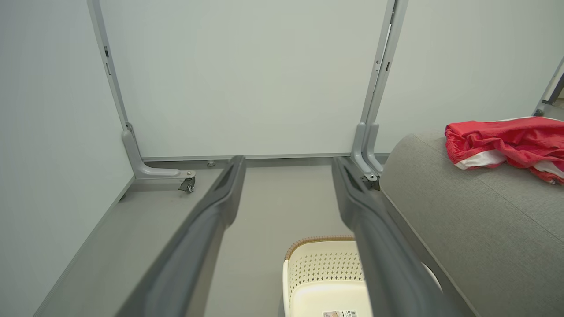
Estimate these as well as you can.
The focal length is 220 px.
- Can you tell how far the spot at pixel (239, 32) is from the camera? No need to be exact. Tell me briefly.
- 0.72 m.
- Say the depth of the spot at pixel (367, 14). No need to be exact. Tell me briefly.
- 0.76 m or so.
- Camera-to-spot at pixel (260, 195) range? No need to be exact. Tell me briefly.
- 0.85 m, roughly.
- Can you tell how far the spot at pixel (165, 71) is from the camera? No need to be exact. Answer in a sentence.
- It's 0.74 m away.
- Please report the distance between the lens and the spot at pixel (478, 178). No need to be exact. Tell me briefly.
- About 0.45 m.
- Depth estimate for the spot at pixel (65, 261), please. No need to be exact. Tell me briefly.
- 0.45 m.
